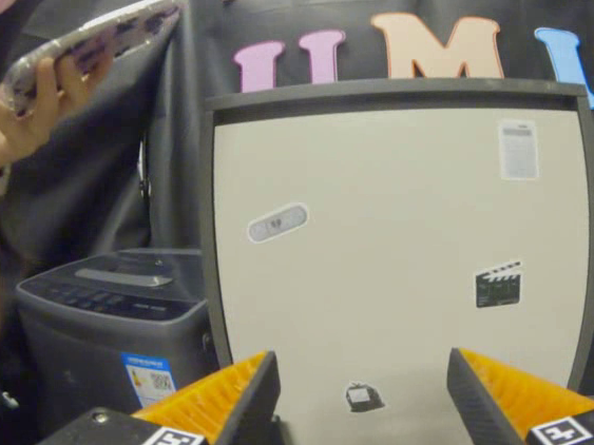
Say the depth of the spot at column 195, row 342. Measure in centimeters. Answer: The depth is 36.1 centimeters.
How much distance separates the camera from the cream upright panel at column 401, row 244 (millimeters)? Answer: Approximately 277 millimeters.
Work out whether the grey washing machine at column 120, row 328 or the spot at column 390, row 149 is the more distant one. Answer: Farther: the grey washing machine at column 120, row 328
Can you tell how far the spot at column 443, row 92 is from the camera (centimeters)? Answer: 25.0 centimeters or so.
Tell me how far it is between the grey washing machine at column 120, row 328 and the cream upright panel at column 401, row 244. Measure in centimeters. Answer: Just about 31.7 centimeters.
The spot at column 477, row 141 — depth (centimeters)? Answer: It's about 25.1 centimeters away.
